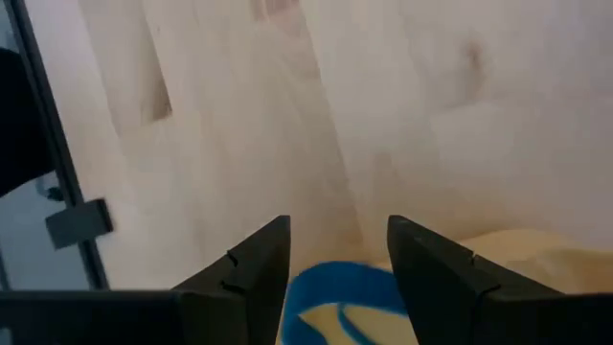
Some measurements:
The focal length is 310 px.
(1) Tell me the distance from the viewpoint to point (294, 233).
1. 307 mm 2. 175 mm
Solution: 2
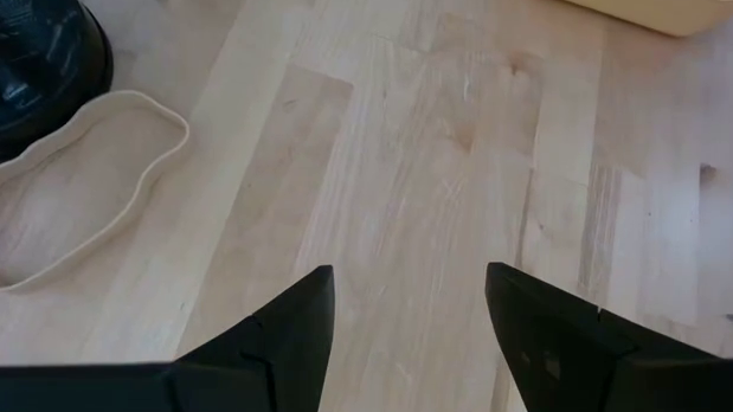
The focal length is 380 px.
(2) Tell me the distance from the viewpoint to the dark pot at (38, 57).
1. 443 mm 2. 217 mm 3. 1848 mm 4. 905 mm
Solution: 2
